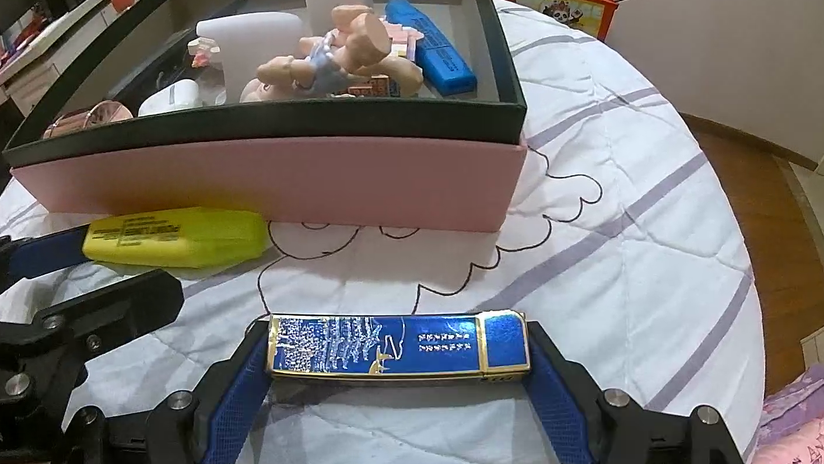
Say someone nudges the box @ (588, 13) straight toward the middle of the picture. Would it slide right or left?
left

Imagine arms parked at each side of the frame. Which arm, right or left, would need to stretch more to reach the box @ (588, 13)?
left

